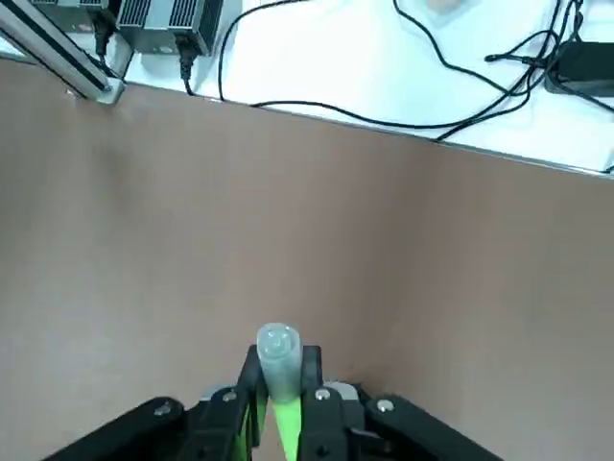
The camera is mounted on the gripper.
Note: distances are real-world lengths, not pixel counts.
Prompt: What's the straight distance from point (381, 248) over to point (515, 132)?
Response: ~8.9 inches

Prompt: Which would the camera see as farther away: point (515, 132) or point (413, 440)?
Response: point (515, 132)

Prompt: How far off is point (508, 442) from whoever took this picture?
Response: ~15.0 inches

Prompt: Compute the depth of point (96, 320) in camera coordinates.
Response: ~18.3 inches

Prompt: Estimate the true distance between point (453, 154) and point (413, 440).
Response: ~16.8 inches

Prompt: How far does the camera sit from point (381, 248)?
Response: ~17.5 inches

